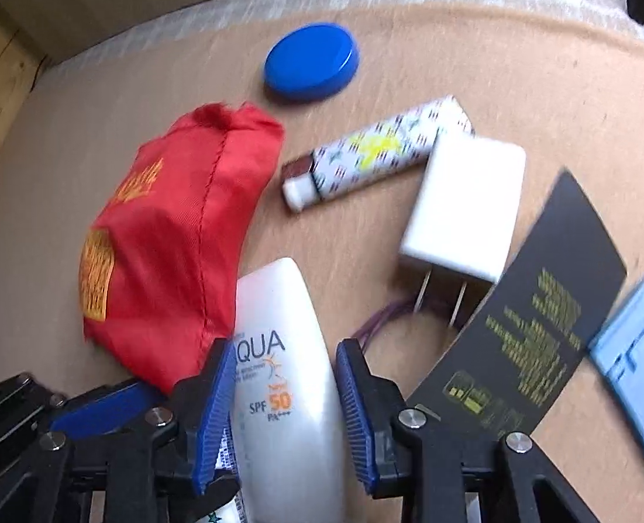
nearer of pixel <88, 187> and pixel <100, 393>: pixel <100, 393>
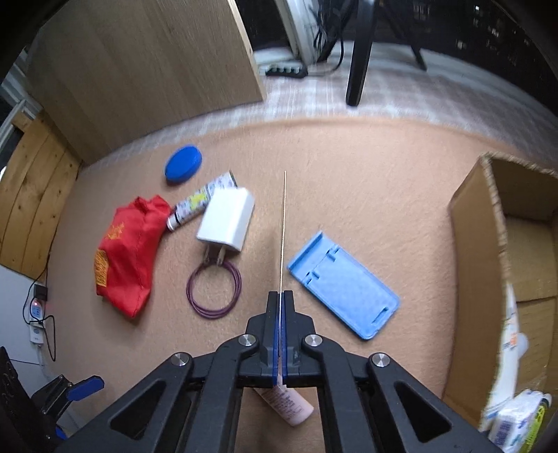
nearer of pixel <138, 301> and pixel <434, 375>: pixel <434, 375>
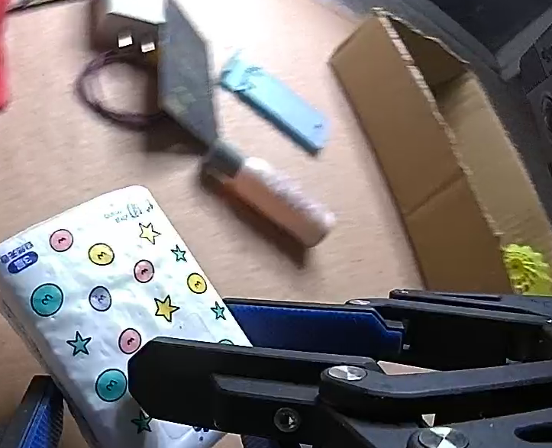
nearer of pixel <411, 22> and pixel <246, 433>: pixel <246, 433>
